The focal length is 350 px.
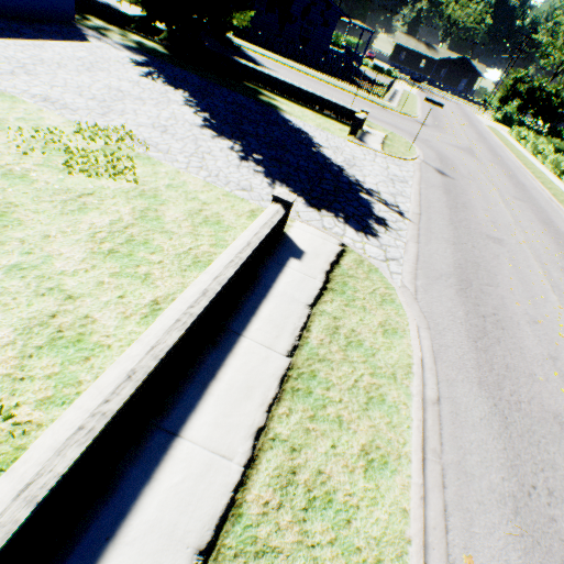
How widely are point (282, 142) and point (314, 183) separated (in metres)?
3.30

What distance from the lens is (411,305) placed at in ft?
24.7

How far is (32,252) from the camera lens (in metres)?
5.46

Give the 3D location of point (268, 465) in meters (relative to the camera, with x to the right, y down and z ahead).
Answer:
(-0.14, 2.07, 3.89)

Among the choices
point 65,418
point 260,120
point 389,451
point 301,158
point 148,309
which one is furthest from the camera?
point 260,120

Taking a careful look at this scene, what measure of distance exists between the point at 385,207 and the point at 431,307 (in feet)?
15.8

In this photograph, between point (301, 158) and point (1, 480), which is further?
point (301, 158)

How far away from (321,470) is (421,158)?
737 inches

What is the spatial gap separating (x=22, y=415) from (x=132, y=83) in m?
13.6

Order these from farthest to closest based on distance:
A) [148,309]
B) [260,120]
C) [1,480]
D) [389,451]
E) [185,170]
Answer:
[260,120], [185,170], [148,309], [389,451], [1,480]

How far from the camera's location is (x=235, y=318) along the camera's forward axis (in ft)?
18.1

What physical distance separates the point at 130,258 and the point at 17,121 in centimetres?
557

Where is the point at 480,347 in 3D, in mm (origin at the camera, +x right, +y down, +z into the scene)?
(4071, 1355, 7086)

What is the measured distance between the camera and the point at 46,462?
2.67 m

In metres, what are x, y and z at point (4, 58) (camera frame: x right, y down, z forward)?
(-8.64, -6.95, 11.39)

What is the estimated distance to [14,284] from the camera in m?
4.90

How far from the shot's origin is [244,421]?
422 centimetres

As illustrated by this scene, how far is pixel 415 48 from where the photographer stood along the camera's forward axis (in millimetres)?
80440

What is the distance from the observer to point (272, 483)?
3.75 metres

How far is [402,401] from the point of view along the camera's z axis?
17.1ft

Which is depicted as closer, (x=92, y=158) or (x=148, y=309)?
(x=148, y=309)

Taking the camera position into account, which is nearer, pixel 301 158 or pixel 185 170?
pixel 185 170

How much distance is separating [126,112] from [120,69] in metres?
4.89
